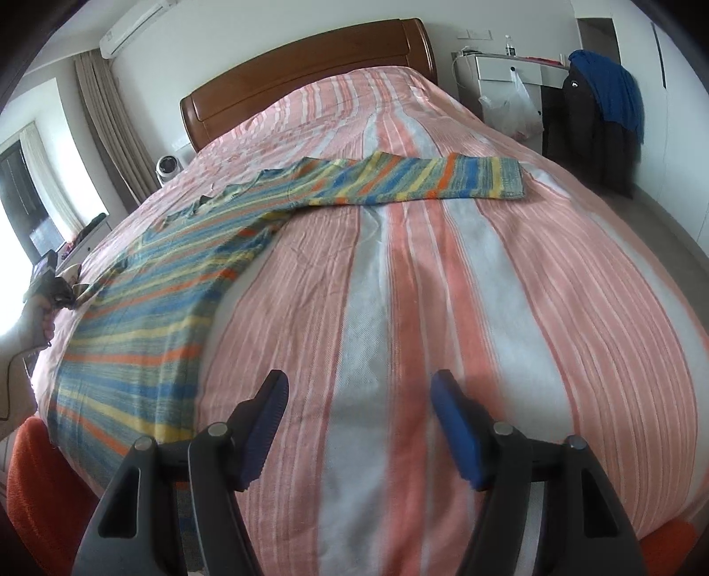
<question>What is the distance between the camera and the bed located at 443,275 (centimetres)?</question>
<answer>17.2</answer>
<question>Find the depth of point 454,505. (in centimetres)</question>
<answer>8.3</answer>
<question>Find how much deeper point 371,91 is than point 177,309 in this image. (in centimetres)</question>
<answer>88.9</answer>
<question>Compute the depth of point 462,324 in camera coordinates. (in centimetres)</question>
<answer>14.4</answer>
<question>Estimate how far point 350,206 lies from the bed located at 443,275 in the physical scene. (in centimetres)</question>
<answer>14.9</answer>
